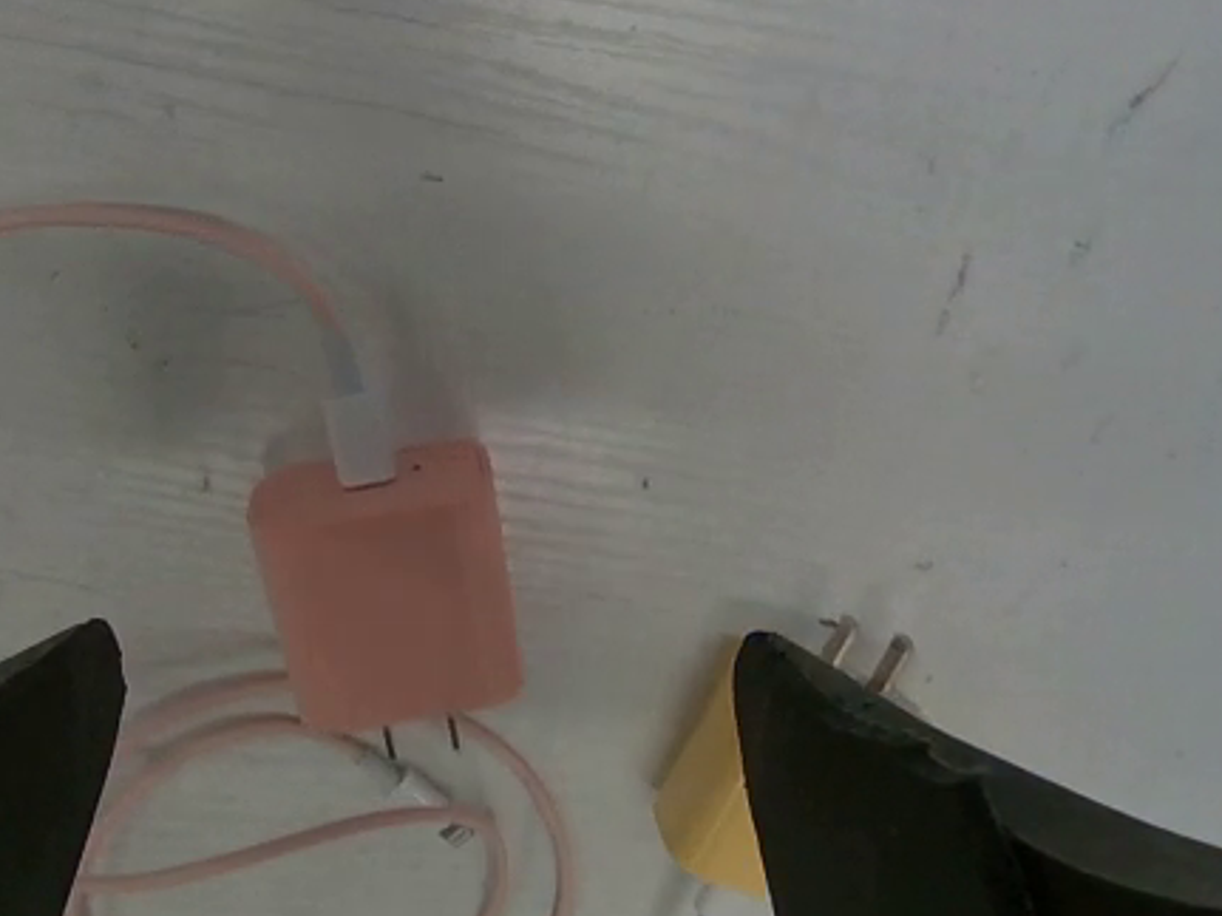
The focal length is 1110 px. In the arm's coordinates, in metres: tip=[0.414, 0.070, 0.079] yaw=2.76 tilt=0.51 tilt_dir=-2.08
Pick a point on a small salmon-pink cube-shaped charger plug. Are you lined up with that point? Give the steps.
Small salmon-pink cube-shaped charger plug: at (387, 579)
Where the gripper would land: (417, 546)
Error right in the picture ≈ -0.005 m
Error up in the picture ≈ -0.006 m
Picture right, in the arm's axes = (cos(yaw), sin(yaw)) = (cos(2.76), sin(2.76)) = (-0.928, 0.372)
Picture up, in the arm's axes = (-sin(yaw), cos(yaw)) = (-0.372, -0.928)
Move = error right × picture right + error up × picture up = -0.005 × (-0.928, 0.372) + (-0.006) × (-0.372, -0.928) = (0.007, 0.004) m
New position = tip + move = (0.414, 0.070) + (0.007, 0.004) = (0.421, 0.074) m
Length of the move = √(0.007² + 0.004²) = 0.008 m
Lined up (within 0.02 m)? 0.008 < 0.02, so yes
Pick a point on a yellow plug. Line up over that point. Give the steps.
Yellow plug: at (701, 806)
Where the gripper would land: (417, 546)
Error right in the picture ≈ 0.056 m
Error up in the picture ≈ -0.062 m
Picture right, in the arm's axes = (cos(yaw), sin(yaw)) = (cos(2.76), sin(2.76)) = (-0.928, 0.372)
Picture up, in the arm's axes = (-sin(yaw), cos(yaw)) = (-0.372, -0.928)
Move = error right × picture right + error up × picture up = 0.056 × (-0.928, 0.372) + (-0.062) × (-0.372, -0.928) = (-0.029, 0.078) m
New position = tip + move = (0.414, 0.070) + (-0.029, 0.078) = (0.385, 0.148) m
Length of the move = √((-0.029)² + 0.078²) = 0.083 m
Lined up already (within 0.02 m)? 0.083 ≥ 0.02, so no
